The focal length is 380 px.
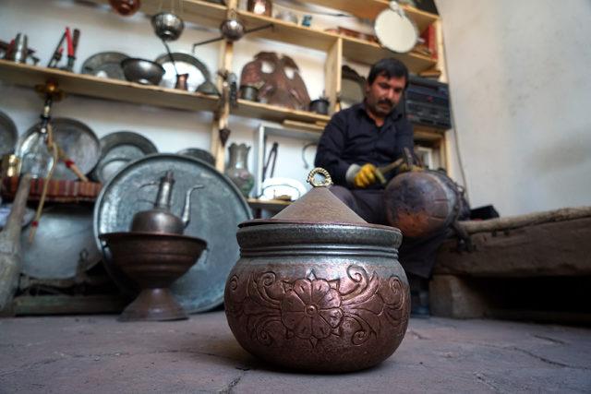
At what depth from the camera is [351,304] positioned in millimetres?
766

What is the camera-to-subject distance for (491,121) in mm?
3094

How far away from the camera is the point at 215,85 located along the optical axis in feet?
9.89

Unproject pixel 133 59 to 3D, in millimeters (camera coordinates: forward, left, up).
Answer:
(2512, 1074, 912)

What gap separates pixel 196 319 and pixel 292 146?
5.99 ft

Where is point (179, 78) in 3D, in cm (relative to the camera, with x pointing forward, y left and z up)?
(272, 83, 85)

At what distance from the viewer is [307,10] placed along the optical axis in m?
3.59

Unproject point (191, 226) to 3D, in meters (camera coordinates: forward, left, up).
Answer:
(2.37, 0.65, -0.18)

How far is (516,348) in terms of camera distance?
1214 mm

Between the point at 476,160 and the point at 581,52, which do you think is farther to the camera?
the point at 476,160

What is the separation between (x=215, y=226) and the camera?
241 centimetres

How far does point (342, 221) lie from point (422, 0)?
12.3 feet

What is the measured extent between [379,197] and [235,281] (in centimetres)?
137

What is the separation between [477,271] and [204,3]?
2601mm

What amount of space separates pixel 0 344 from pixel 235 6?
2647 millimetres

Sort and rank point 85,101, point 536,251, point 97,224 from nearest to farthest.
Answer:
point 536,251 < point 97,224 < point 85,101

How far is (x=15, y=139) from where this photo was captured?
2.46 meters

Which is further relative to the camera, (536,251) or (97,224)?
(97,224)

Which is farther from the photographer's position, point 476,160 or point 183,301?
point 476,160

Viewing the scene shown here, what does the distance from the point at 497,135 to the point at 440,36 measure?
1273mm

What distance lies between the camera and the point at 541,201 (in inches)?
101

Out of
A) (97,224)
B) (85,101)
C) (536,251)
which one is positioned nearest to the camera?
(536,251)

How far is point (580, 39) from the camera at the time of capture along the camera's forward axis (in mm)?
2400
